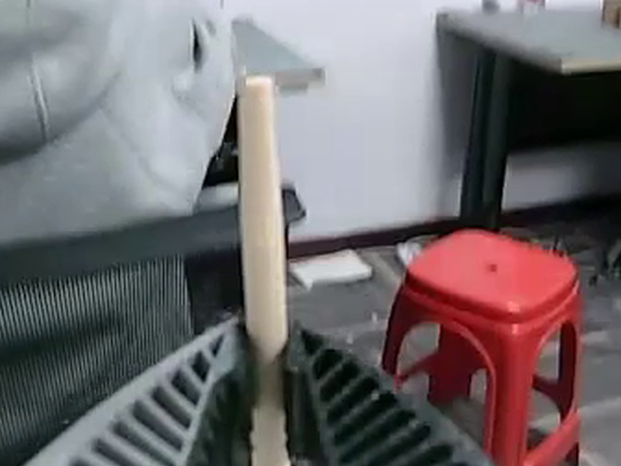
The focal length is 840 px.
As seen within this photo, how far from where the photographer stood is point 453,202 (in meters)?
2.490

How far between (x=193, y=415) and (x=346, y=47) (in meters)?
2.132

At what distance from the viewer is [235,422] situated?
11.7 centimetres

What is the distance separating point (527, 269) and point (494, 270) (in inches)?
2.30

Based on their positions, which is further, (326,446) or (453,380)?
(453,380)

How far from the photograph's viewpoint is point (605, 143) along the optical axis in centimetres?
239.1

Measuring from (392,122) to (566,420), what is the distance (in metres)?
1.045

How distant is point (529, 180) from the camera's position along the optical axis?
7.867 feet

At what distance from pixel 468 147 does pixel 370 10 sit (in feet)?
1.556

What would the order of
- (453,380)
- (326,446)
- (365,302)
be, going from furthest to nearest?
(365,302)
(453,380)
(326,446)

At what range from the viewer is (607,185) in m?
2.495

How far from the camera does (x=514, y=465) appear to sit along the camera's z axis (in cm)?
141.1

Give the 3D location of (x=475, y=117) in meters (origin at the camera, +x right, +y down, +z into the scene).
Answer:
(0.450, -0.315, 2.287)

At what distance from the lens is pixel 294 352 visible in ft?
0.404

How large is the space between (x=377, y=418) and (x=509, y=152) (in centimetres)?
227.1

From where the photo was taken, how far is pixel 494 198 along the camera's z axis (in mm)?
2326

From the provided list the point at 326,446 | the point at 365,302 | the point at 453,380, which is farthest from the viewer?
the point at 365,302

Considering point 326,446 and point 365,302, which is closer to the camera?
point 326,446

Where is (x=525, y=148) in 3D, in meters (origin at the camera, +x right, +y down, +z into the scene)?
(0.589, -0.231, 2.312)

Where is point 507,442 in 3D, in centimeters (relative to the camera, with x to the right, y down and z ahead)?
(31.8, 33.8, 140.3)

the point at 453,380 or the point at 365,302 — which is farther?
the point at 365,302

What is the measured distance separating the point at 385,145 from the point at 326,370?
223.9 cm

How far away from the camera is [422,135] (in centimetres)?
236.0
